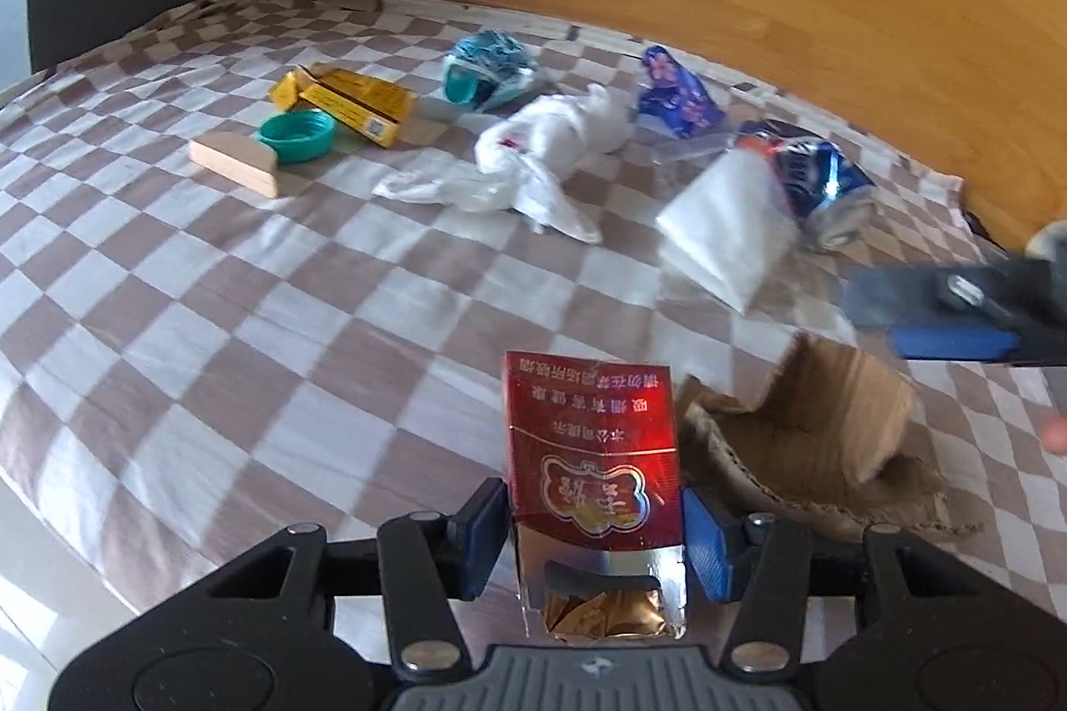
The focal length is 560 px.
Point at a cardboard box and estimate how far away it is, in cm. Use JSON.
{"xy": [594, 463], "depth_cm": 14.4}
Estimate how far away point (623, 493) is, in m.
0.14
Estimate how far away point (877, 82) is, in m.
0.49
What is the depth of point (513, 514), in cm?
13.5
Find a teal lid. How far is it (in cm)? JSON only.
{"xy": [299, 136], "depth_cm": 29.6}
